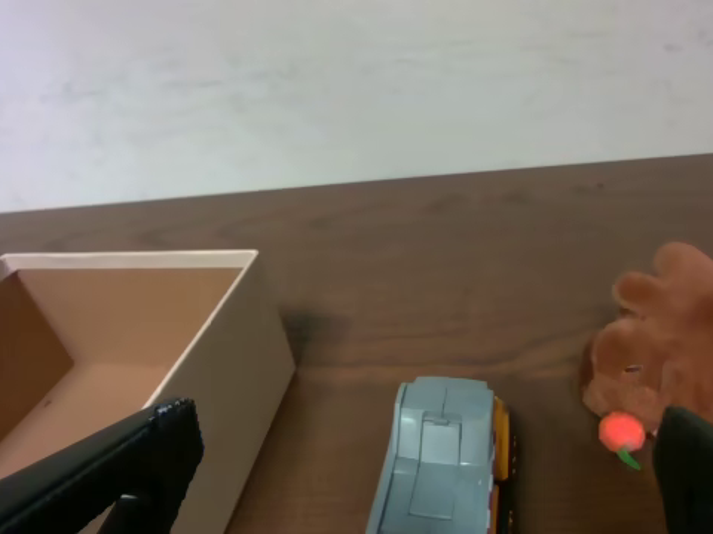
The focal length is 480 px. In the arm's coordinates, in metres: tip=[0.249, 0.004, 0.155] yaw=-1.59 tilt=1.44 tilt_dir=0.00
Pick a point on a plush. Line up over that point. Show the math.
Plush: pixel (687, 353)
Going straight down, the gripper lands: below the picture
Gap right in the picture ≈ 0.121 m
Gap up in the picture ≈ 0.121 m
Picture right, in the arm's axes = (cos(yaw), sin(yaw)) = (cos(-1.59), sin(-1.59)) = (-0.019, -1.000)
Picture up, in the arm's axes = (-sin(yaw), cos(yaw)) = (1.000, -0.019)
Move = gap right × picture right + gap up × picture up = 0.121 × (-0.019, -1.000) + 0.121 × (1.000, -0.019) = (0.119, -0.123) m
Target = tip + move = (0.249, 0.004) + (0.119, -0.123) = (0.368, -0.119) m
Distance to move = √(0.119² + (-0.123)²) = 0.171 m
Lined up to begin with (within 0.02 m)? 0.171 ≥ 0.02, so no
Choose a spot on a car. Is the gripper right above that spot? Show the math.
Car: pixel (449, 469)
Going straight down, the gripper lands: below the picture
Gap right in the picture ≈ -0.002 m
Gap up in the picture ≈ 0.063 m
Picture right, in the arm's axes = (cos(yaw), sin(yaw)) = (cos(-1.59), sin(-1.59)) = (-0.019, -1.000)
Picture up, in the arm's axes = (-sin(yaw), cos(yaw)) = (1.000, -0.019)
Move = gap right × picture right + gap up × picture up = -0.002 × (-0.019, -1.000) + 0.063 × (1.000, -0.019) = (0.063, 0.001) m
Target = tip + move = (0.249, 0.004) + (0.063, 0.001) = (0.312, 0.005) m
Distance to move = √(0.063² + 0.001²) = 0.063 m
Lined up (within 0.02 m)? 0.063 ≥ 0.02, so no
